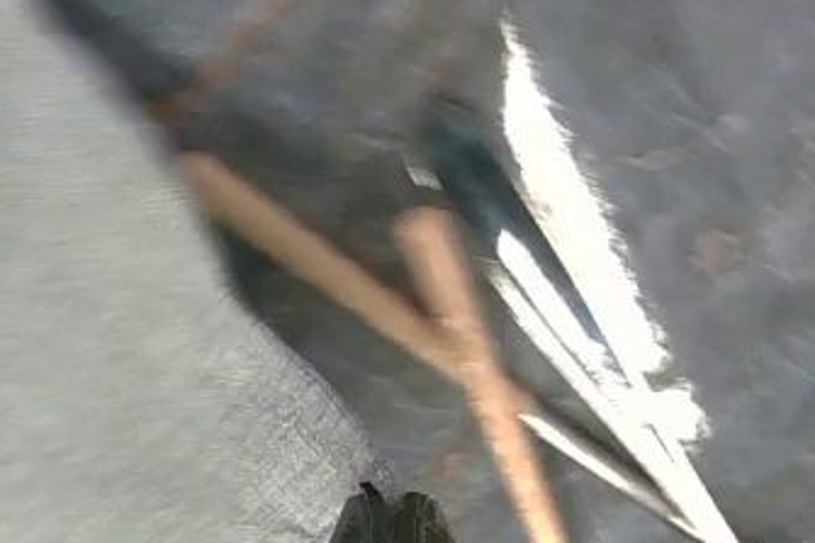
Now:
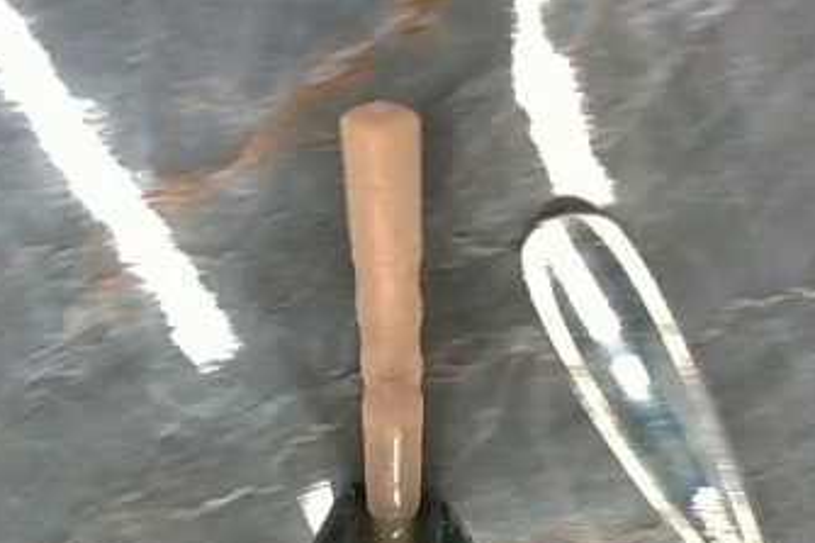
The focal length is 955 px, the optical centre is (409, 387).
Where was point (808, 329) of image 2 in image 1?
[642, 194]
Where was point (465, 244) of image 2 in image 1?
[364, 139]
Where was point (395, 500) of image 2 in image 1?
moved
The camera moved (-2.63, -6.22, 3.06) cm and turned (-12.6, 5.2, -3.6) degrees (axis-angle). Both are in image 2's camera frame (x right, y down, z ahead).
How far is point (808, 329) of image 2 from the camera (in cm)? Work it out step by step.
Match in image 1: (642, 194)
Lens distortion: small
Without the rotation = (642, 194) rotated by (12.6, -5.2, 3.6) degrees = (584, -19)
Disparity in y = -19 - 329 = -348 px
Pixels from centre = -19 - 387 = -406 px
Depth = (focal length × move down - pixels from centre × move ahead) / disparity = (955 × (-6.22) - (-406) × 3.06) / (-348) = (-5940.1 - (-1242.36)) / (-348) = -4697.74 / (-348) = 13.5 cm
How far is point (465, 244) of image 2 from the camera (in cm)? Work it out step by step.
Match in image 1: (364, 139)
Lens distortion: small
Without the rotation = (364, 139) rotated by (12.6, -5.2, 3.6) degrees = (293, -112)
Disparity in y = -112 - 244 = -356 px
Pixels from centre = -112 - 387 = -499 px
Depth = (focal length × move down - pixels from centre × move ahead) / disparity = (955 × (-6.22) - (-499) × 3.06) / (-356) = (-5940.1 - (-1526.94)) / (-356) = -4413.16 / (-356) = 12.4 cm
